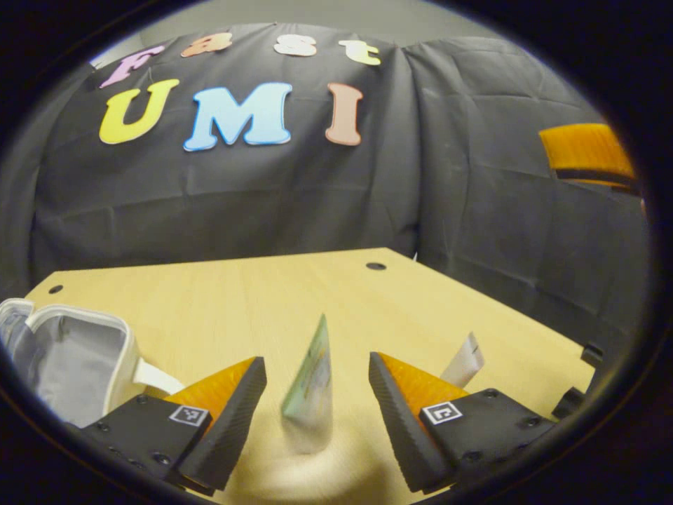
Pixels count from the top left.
Prompt: Tell me how far into the scene the table near x=232, y=294 sits, measured from the camera.
Response: about 40.8 centimetres

Prompt: I'd like the distance from the camera to the surface at x=174, y=151.
Response: about 56.3 centimetres

Prompt: how far away is the surface at x=145, y=262 from the camera in this shot
Response: about 63.2 centimetres

